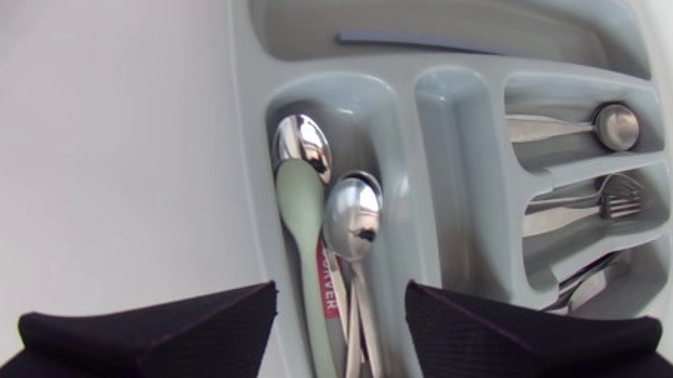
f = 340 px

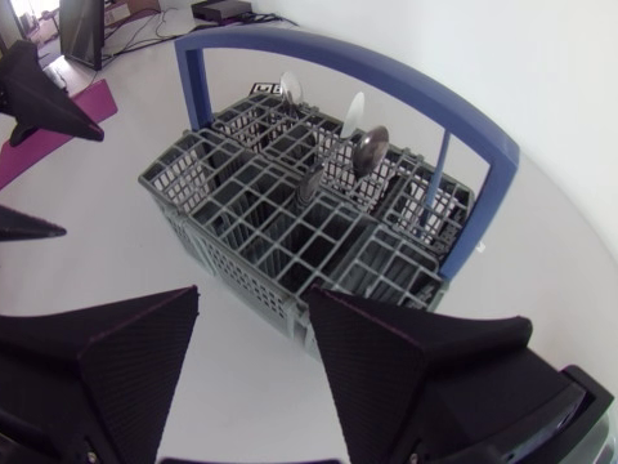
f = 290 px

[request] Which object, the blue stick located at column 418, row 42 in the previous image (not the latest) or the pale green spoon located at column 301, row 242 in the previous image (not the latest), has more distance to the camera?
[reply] The blue stick is further away.
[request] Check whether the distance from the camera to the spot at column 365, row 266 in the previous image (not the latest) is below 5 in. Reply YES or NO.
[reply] NO.
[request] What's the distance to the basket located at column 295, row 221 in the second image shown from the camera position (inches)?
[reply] That's 6.9 in.
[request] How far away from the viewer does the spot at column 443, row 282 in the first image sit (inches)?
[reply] 7.0 in or so.
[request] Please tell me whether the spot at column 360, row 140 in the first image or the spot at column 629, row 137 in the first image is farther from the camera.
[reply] Probably the spot at column 629, row 137 in the first image.
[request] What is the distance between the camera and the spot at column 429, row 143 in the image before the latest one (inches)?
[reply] About 7.0 in.
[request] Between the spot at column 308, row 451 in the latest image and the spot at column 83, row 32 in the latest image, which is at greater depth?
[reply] I think the spot at column 83, row 32 in the latest image.
